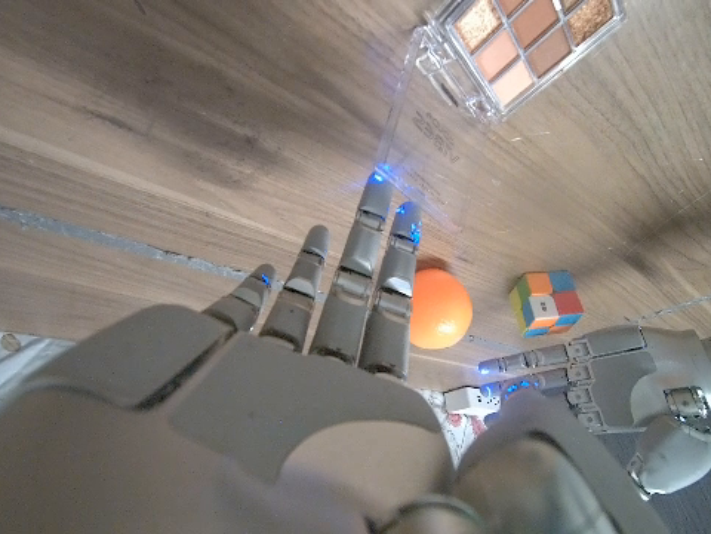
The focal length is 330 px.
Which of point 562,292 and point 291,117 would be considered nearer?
point 291,117

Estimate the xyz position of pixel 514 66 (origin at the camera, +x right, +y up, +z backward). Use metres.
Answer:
(0.086, 0.100, -0.180)

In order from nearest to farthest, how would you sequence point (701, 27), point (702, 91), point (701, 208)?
point (701, 27)
point (702, 91)
point (701, 208)

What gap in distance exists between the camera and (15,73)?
172mm

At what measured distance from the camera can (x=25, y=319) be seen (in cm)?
38.9

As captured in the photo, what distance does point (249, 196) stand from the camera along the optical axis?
0.813 ft

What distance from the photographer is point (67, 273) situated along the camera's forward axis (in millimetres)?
316

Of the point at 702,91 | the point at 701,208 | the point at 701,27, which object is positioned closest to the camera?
the point at 701,27

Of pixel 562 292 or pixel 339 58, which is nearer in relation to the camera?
pixel 339 58

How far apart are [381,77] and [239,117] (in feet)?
0.279

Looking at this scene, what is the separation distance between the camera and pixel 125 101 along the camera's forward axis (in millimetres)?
187

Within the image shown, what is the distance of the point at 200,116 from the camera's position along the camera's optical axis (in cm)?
19.6

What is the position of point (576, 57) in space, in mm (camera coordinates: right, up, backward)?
(119, 104, -179)

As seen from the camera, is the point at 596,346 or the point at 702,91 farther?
the point at 596,346

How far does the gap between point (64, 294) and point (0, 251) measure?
72mm

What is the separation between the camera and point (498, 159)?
23.2 centimetres

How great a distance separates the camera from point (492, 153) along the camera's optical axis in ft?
0.748

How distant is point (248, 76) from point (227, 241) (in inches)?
5.65

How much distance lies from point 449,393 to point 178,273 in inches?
27.88

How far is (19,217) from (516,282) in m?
0.460

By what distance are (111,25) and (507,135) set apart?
0.727ft

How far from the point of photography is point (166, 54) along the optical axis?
16.9 centimetres

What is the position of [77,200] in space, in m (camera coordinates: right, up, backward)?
(-0.201, 0.044, -0.243)
